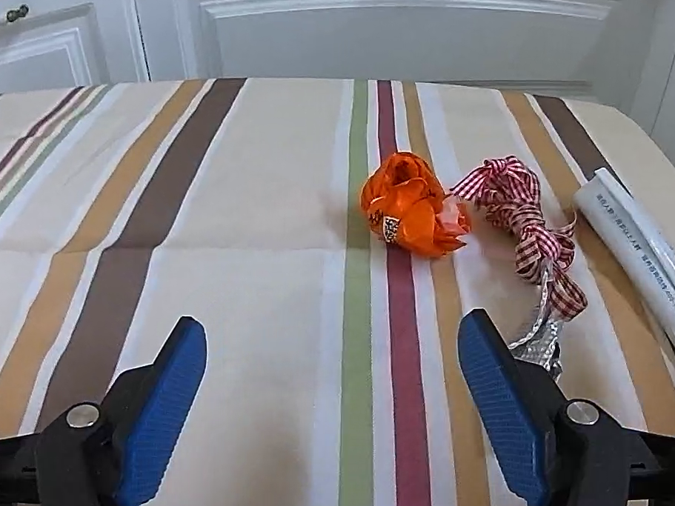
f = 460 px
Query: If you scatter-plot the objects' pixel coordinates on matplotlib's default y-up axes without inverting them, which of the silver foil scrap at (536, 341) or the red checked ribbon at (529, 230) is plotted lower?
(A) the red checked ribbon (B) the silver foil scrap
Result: A
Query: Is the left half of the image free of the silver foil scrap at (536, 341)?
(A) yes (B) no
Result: A
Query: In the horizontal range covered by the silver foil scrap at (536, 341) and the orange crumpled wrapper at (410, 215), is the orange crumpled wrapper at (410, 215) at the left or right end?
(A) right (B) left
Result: B
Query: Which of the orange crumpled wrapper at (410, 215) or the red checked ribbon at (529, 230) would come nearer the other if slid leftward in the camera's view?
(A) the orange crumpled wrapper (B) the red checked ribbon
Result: B
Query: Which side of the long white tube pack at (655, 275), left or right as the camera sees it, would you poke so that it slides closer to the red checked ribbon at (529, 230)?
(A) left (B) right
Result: B
